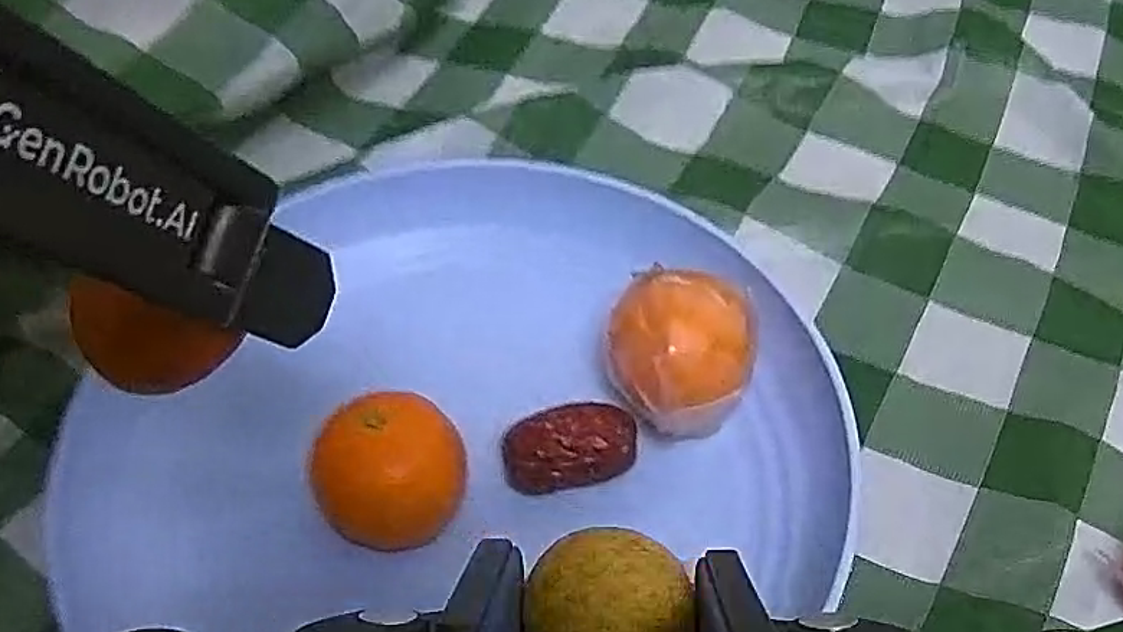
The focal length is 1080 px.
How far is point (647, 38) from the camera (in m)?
0.394
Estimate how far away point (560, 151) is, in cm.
34.5
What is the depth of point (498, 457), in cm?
27.1
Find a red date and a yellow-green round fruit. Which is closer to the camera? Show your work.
Red date: pixel (567, 447), depth: about 25.9 cm
Yellow-green round fruit: pixel (611, 612), depth: about 12.3 cm
Comparison: 12.3 < 25.9
Closer: yellow-green round fruit
